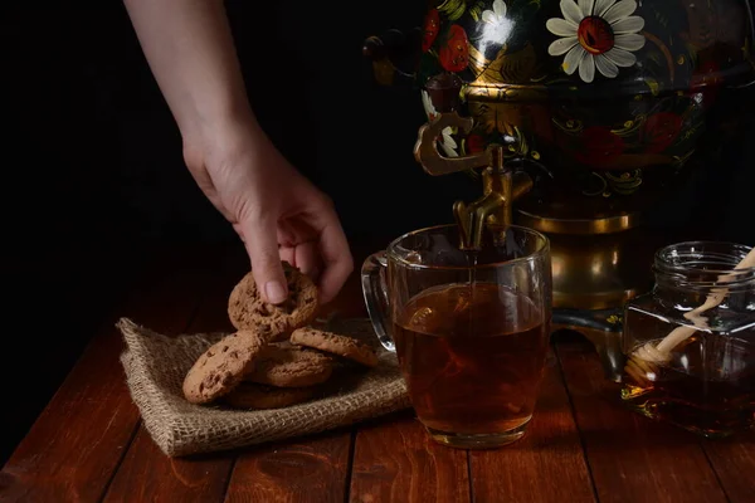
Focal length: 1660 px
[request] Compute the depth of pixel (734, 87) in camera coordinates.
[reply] Roughly 94.8 cm from the viewpoint.
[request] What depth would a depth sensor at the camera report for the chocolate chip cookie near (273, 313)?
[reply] I'd estimate 98.2 cm.
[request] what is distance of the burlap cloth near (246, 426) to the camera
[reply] The depth is 87.1 cm.
